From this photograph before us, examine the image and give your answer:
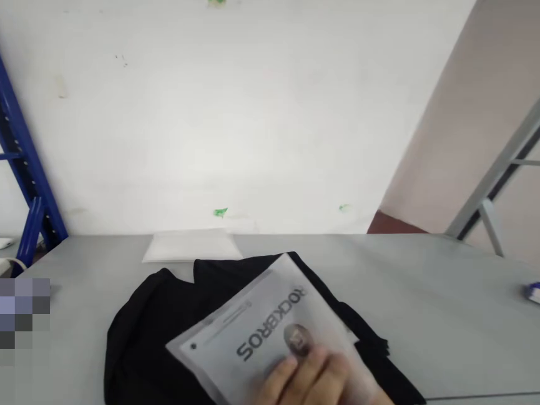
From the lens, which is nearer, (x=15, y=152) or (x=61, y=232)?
(x=15, y=152)

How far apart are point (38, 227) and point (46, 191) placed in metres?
0.12

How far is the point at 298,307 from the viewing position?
0.24 metres

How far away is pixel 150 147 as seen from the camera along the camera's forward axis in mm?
396

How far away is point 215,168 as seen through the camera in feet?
1.57

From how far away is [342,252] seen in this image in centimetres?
62.4

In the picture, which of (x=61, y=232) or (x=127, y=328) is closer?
(x=127, y=328)

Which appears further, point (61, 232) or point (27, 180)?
point (61, 232)

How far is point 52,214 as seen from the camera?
1.241ft

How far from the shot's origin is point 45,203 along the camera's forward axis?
13.75 inches

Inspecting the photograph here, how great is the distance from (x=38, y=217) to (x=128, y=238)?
0.726ft

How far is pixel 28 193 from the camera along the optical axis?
1.058 feet

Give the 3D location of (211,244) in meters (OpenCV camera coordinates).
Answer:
(-0.148, 0.139, 0.489)

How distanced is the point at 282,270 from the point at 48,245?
61.8 centimetres

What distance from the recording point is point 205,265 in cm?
38.4

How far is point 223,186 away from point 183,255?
24.2 cm

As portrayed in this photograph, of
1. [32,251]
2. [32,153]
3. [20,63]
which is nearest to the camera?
[20,63]

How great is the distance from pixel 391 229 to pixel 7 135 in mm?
2792

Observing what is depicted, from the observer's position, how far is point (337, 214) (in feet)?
2.13

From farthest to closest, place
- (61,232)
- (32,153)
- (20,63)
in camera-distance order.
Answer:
(61,232) → (32,153) → (20,63)

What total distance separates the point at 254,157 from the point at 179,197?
23.4 centimetres

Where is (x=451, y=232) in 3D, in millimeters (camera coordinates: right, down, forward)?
(525, 117, 809)

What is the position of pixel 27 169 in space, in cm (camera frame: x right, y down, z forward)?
(-52.7, -9.5, 30.5)
